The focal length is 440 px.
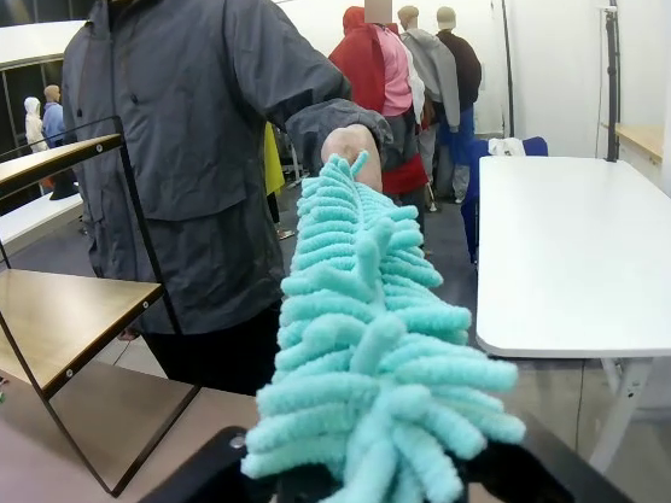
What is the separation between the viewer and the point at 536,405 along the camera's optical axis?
4.771 ft

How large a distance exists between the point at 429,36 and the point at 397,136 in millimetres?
1025

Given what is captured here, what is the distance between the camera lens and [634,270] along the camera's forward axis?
0.662 meters

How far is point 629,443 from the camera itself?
1.181 meters

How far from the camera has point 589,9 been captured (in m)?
2.507

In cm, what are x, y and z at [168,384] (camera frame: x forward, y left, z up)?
(56.1, 23.6, -18.6)

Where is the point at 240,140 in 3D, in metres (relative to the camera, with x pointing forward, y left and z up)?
(0.652, 0.148, 0.172)

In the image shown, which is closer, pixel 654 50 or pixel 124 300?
pixel 124 300

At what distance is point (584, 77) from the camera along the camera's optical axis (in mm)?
2734

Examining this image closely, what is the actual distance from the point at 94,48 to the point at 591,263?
946 mm

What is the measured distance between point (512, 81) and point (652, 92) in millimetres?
1151

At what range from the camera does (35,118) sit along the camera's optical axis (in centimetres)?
401.7

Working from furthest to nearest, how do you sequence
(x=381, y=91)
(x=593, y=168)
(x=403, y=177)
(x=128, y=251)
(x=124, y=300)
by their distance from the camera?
1. (x=403, y=177)
2. (x=381, y=91)
3. (x=593, y=168)
4. (x=128, y=251)
5. (x=124, y=300)

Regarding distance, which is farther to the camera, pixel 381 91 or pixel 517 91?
pixel 517 91

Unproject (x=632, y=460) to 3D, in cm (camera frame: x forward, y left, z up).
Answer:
(111.4, -101.1, -72.1)

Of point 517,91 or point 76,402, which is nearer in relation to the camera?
point 76,402

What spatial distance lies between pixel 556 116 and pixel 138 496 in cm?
343.2

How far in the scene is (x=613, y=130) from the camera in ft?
4.164

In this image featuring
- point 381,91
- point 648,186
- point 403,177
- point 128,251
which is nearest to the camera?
point 128,251

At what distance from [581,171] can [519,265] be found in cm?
74.1

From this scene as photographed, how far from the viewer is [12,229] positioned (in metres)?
1.559

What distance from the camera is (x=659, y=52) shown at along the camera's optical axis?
2377 millimetres

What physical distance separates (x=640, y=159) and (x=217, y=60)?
6.052 feet
